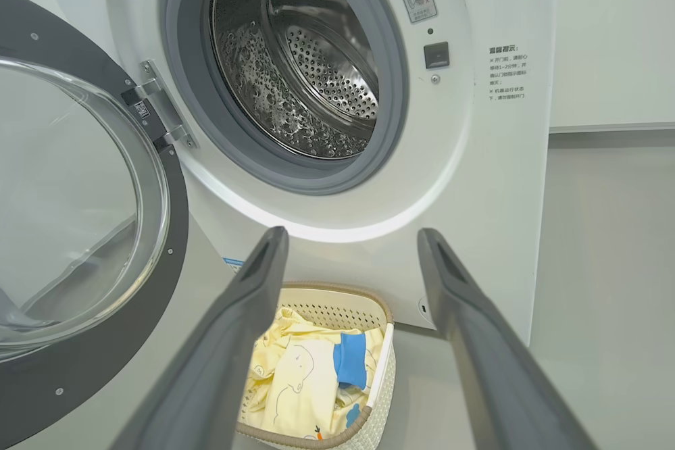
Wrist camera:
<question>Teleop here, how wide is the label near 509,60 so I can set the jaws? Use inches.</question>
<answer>1.1 in</answer>
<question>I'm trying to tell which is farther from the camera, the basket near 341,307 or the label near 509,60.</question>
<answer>The basket</answer>
